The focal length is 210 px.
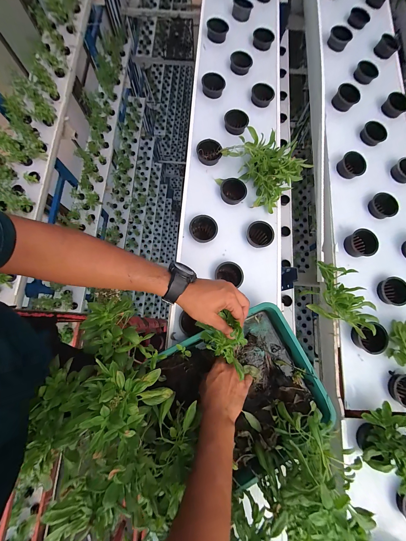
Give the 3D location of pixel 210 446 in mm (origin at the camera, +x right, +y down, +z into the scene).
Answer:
(11, 266, 316)

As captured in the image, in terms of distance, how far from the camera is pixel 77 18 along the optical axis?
5.799ft

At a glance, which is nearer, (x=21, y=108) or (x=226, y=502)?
(x=226, y=502)

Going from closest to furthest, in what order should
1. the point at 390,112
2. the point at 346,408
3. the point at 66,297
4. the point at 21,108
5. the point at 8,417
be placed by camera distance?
1. the point at 8,417
2. the point at 346,408
3. the point at 390,112
4. the point at 21,108
5. the point at 66,297

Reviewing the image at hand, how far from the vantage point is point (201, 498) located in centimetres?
26.8

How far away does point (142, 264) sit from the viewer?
32.1cm

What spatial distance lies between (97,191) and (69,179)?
0.951 ft

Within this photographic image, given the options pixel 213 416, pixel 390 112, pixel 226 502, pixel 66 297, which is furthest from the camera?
pixel 66 297

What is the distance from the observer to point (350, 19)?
0.755 meters

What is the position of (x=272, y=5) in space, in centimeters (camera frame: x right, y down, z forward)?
(25.5, -97.9, 76.9)

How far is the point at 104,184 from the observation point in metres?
2.437

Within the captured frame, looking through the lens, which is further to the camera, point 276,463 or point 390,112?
point 390,112

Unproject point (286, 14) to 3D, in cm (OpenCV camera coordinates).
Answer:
(40.4, -124.3, 101.0)

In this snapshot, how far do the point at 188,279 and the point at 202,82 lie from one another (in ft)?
2.365

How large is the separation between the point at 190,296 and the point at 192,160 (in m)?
0.485

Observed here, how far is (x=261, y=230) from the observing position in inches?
24.69

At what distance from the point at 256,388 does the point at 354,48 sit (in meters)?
1.136

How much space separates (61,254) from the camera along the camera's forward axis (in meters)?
0.269

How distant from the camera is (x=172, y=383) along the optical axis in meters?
0.465

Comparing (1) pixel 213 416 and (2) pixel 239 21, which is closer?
(1) pixel 213 416

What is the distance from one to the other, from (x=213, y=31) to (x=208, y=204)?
2.112 feet

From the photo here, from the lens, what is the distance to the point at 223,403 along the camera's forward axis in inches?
14.52

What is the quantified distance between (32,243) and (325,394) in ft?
2.000
